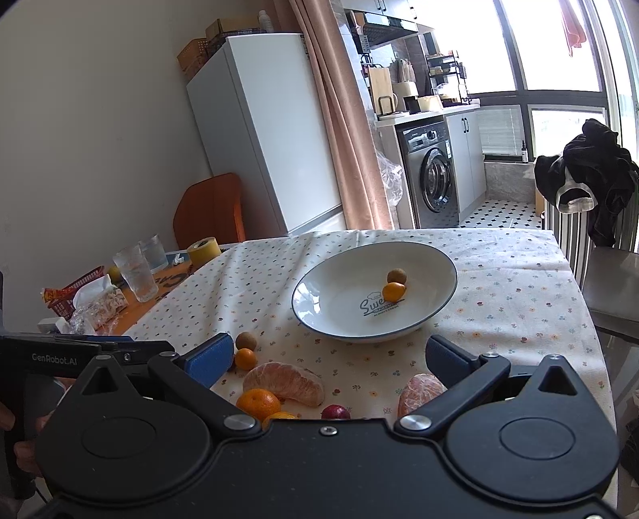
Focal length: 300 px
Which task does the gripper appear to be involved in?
It seems to be sorting or moving small pieces of fruit between the table and a dish.

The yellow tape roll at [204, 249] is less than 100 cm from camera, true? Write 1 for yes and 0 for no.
1

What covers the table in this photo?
The table is covered with a white cloth that has a small, colourful print.

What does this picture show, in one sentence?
A black gripper faces a dining table with assorted fruit and a white plate, with a refrigerator, a curtain and a washing machine in the background.

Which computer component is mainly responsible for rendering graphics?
The graphics processing unit, or GPU, mainly renders graphics.

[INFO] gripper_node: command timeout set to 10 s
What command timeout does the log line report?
The command timeout is 10 s.

